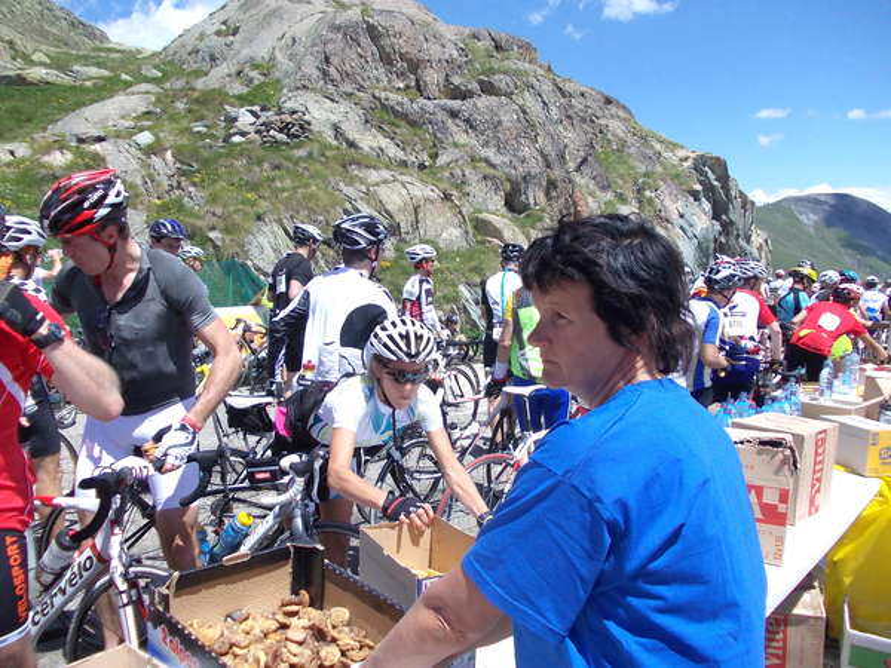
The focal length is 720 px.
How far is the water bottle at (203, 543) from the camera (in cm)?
287.0
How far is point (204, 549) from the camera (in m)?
2.833
